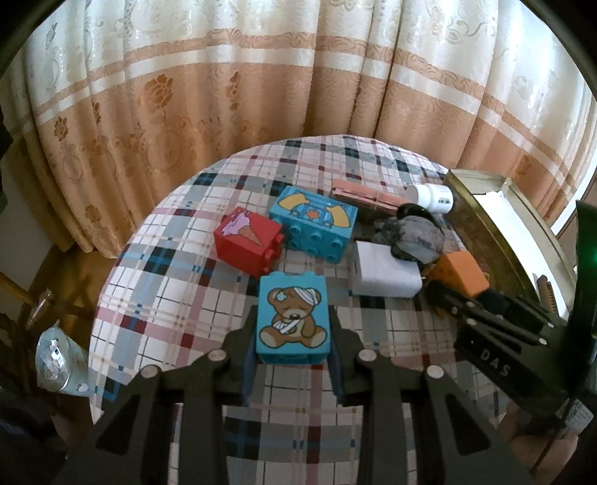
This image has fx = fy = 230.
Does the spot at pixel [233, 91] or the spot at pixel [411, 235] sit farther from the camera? the spot at pixel [233, 91]
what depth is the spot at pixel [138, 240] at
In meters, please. roughly 0.163 m
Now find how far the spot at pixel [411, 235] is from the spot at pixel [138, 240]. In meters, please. roughly 0.219 m
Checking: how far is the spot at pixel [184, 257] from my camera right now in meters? roughly 0.161 m
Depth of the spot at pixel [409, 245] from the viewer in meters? roughly 0.151 m
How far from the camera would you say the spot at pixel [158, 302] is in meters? roughly 0.135 m
